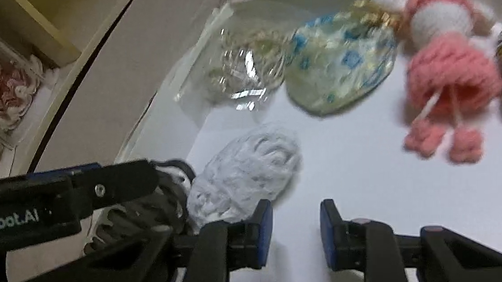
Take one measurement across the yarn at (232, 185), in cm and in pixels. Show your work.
True span ≈ 8.2 cm
Edge pixels: (190, 218), (295, 138)
Apparent span = √((295 - 190)² + (218 - 138)²) = 132 px
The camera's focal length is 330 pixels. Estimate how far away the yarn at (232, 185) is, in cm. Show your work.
Depth = focal length · true span / apparent span = 330 · 8.2 / 132 = 20.5 cm
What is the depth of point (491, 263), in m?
0.07
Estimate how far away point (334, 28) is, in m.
0.26
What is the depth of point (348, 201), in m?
0.20
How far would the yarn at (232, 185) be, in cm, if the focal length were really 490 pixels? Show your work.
Depth = focal length · true span / apparent span = 490 · 8.2 / 132 = 30.4 cm
